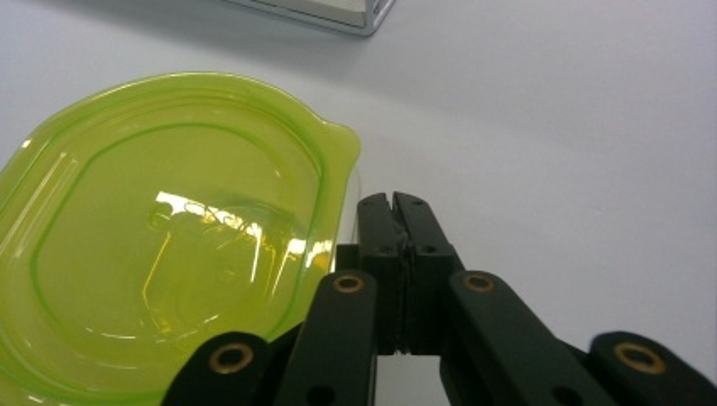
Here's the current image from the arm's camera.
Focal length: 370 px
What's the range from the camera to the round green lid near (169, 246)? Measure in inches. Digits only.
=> 6.4
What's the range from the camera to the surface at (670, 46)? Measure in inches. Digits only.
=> 8.4
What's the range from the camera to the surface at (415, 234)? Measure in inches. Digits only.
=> 3.4
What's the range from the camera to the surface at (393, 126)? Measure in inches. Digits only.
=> 7.6
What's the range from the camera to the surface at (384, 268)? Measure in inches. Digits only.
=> 3.1
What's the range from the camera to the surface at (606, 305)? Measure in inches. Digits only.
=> 5.9
